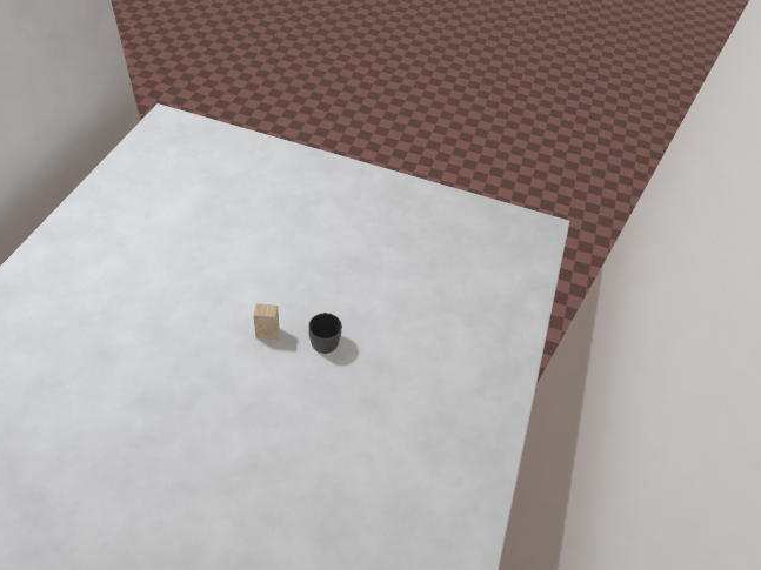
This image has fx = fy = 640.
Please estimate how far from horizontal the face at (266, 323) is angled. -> 90°
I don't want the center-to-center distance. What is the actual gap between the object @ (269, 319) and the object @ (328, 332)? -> 48 mm
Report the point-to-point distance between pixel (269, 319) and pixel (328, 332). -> 100 mm
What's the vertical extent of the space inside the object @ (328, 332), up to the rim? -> 38 mm
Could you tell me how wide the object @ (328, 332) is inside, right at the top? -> 46 mm
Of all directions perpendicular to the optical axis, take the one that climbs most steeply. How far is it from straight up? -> 49°
